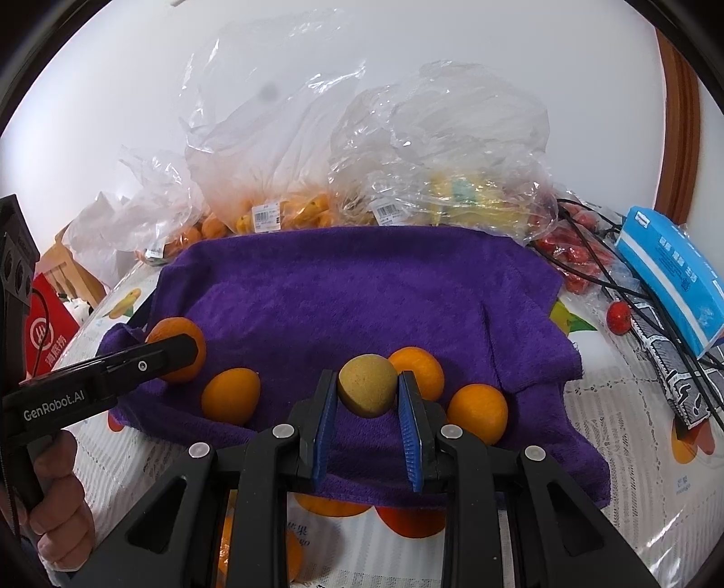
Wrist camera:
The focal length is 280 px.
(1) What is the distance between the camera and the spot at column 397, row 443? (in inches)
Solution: 5.3
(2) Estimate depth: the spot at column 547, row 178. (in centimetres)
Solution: 16.6
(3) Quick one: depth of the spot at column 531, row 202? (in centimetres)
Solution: 18.5
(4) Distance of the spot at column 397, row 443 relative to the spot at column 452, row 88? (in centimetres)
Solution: 20.6
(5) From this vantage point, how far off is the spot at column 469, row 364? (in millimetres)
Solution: 163
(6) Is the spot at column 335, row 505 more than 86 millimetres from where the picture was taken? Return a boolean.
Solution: True
